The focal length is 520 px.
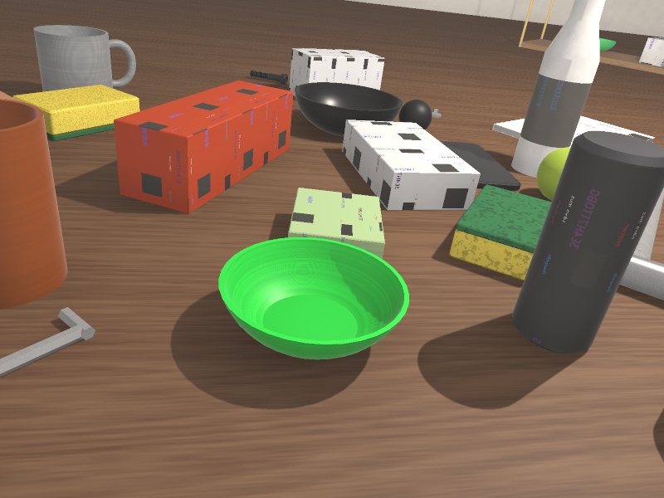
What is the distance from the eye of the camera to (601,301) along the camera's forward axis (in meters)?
0.316

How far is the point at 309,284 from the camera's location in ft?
1.181

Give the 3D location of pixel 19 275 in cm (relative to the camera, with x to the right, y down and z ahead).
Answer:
(-18.5, 1.6, 31.0)

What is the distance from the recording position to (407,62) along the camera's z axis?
1.289 metres

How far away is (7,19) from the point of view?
1169 millimetres

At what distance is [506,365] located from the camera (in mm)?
322

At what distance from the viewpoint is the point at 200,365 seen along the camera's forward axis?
291 mm

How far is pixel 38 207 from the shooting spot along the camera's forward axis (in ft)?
1.002

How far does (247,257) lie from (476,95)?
0.829 m

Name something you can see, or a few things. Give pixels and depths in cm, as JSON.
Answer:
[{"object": "mug", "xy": [78, 57], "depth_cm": 63.2}, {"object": "ball", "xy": [416, 113], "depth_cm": 71.5}, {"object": "box", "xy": [408, 166], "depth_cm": 50.1}, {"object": "sponge", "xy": [80, 109], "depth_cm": 57.1}]

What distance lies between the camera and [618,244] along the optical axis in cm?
29.5

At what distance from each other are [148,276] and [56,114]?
0.298 meters

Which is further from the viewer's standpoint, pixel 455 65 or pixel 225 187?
pixel 455 65

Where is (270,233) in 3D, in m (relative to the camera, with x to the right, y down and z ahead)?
(-0.051, -0.013, 0.435)

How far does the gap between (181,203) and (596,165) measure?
1.039ft

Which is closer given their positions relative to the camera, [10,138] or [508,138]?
[10,138]

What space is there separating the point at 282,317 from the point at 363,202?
15.4 cm

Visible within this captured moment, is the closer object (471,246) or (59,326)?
(59,326)
